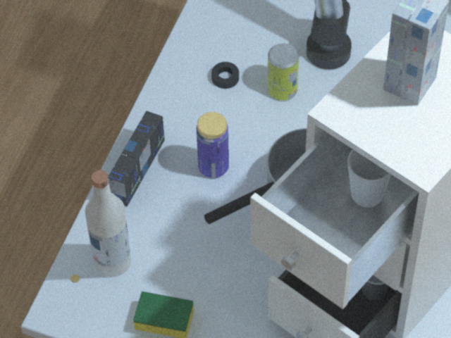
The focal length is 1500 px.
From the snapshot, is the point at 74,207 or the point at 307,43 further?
the point at 74,207

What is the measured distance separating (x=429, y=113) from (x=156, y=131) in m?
0.73

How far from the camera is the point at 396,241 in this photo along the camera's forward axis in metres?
2.57

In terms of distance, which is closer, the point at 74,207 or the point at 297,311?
the point at 297,311

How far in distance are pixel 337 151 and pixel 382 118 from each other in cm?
15.0

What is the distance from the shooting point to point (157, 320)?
2.89 metres

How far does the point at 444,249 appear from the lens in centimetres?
275.9

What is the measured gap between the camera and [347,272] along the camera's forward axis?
2.44m

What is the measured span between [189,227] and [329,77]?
0.48 m

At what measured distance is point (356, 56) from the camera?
3291mm

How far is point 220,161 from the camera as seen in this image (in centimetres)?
306.7

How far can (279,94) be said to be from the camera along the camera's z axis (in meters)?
3.20

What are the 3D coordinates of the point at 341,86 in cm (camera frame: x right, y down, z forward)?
(20.0, -14.3, 258.7)

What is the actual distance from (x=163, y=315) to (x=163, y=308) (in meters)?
0.02

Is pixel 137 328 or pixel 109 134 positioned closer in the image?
pixel 137 328

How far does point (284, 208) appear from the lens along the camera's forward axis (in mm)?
2612

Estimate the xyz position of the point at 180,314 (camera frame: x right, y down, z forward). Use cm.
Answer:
(-8.8, 28.1, 289.3)
